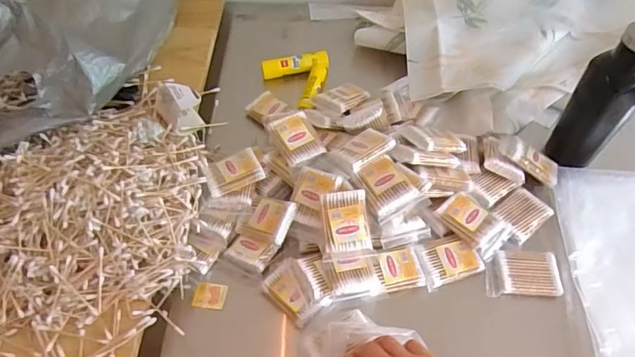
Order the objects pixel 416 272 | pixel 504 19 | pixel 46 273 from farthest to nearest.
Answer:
pixel 504 19 → pixel 416 272 → pixel 46 273

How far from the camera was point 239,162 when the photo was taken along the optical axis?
616 millimetres

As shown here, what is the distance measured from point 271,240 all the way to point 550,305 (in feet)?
1.139

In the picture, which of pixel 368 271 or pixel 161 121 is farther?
pixel 161 121

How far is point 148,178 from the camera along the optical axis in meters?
0.563

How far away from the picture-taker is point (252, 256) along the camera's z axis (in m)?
0.590

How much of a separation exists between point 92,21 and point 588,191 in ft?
2.333

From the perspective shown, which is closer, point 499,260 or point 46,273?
point 46,273

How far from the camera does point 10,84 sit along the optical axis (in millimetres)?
658

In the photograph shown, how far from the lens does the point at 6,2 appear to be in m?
0.595

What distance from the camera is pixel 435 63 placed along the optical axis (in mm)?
720

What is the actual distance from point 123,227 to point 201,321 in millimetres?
157

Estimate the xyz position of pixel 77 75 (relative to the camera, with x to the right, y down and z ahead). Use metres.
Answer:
(-0.306, -0.132, 0.608)

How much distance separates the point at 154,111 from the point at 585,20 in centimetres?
68.4

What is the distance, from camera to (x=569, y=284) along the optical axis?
57.3cm

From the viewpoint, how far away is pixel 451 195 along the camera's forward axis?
2.050ft

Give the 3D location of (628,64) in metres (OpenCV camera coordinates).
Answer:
(0.363, -0.133, 0.556)

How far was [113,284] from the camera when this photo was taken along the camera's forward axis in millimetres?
518

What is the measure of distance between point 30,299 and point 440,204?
1.602 feet

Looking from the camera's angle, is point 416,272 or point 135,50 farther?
point 135,50

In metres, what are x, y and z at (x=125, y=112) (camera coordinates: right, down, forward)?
(-0.266, -0.092, 0.663)

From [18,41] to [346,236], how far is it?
1.592 feet

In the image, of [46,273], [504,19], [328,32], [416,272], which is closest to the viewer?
[46,273]
